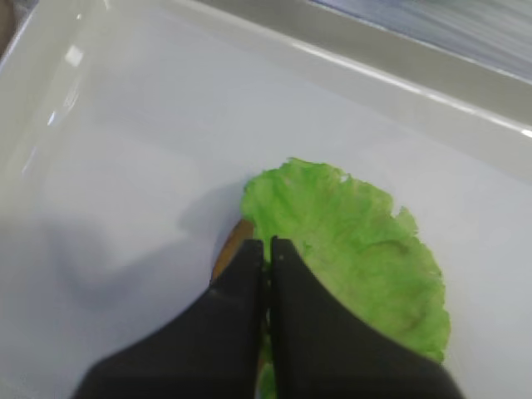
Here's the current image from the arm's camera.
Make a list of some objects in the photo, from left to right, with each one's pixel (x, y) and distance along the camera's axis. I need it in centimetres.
white plastic tray: [132, 132], 21.4 cm
green lettuce leaf: [373, 259], 17.2 cm

